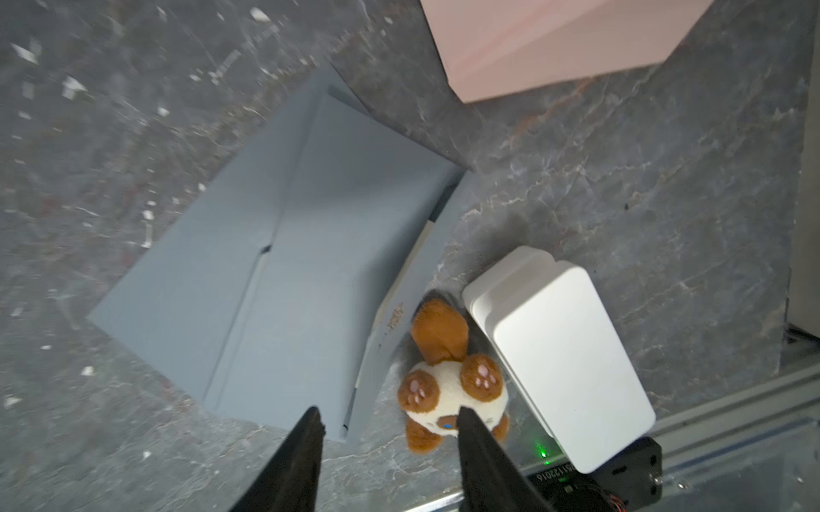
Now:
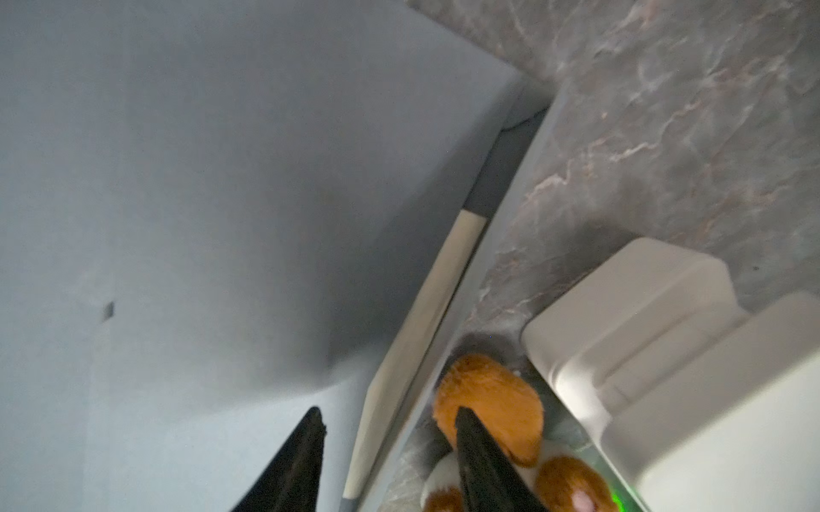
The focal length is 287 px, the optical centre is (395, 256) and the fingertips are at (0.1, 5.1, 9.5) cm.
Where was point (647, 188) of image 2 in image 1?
[523, 220]
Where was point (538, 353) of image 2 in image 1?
[467, 301]
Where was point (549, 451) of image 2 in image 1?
[471, 351]
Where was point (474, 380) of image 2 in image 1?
[433, 310]
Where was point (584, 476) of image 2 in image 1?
[484, 358]
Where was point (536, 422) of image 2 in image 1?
[464, 333]
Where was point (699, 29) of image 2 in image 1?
[536, 151]
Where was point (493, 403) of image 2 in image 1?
[441, 323]
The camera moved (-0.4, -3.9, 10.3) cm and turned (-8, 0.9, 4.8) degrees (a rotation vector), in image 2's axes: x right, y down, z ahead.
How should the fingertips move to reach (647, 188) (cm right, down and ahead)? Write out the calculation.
In image 1: (523, 220)
Lens distortion: small
With the camera's turn undone = (523, 220) rotated by (8, -0.9, -4.8) degrees = (516, 168)
Parallax in x = 516 - 647 = -131 px
Pixels from centre = 516 - 395 = 121 px
Depth = (focal length * move right - pixels from centre * move ahead) / parallax = (287 * (-0.4) - 121 * 10.3) / (-131) = (-114.8 - 1246.3) / (-131) = -1361.1 / (-131) = 10.4 cm
Right of the camera ≈ 9.2 cm
Down from the camera ≈ -2.3 cm
From the fingertips = (right, down, depth) - fingertips = (9.2, -2.3, 10.4) - (0.1, 5.1, 9.5) = (9.1, -7.4, 0.9) cm
Is that point where the fingertips would close? no
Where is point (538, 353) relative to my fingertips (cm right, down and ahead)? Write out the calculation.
In image 1: (467, 301)
Lens distortion: small
With the camera's turn undone = (467, 301) rotated by (8, -0.9, -4.8) degrees = (463, 255)
Parallax in y = 255 - 353 = -98 px
Pixels from centre = 255 - 256 = -1 px
Depth = (focal length * move down - pixels from centre * move ahead) / parallax = (287 * (-3.9) - (-1) * 10.3) / (-98) = (-1119.3 - (-10.3)) / (-98) = -1109 / (-98) = 11.3 cm
Right of the camera ≈ 5.7 cm
Down from the camera ≈ 3.6 cm
From the fingertips = (right, down, depth) - fingertips = (5.7, 3.6, 11.3) - (0.1, 5.1, 9.5) = (5.6, -1.5, 1.8) cm
Is that point where the fingertips would close? no
